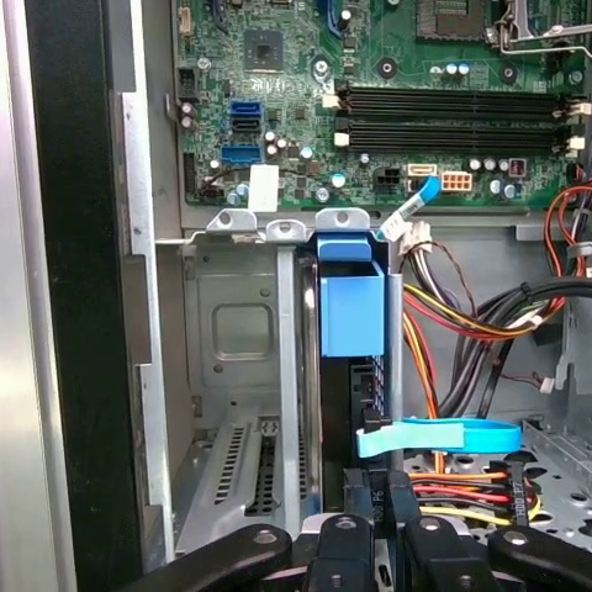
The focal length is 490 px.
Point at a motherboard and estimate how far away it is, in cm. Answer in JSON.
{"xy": [369, 98], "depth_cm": 28.3}
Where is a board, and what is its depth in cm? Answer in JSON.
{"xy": [281, 37], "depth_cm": 27.9}
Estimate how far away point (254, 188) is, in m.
0.230
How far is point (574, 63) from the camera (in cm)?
30.1
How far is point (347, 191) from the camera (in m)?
0.294
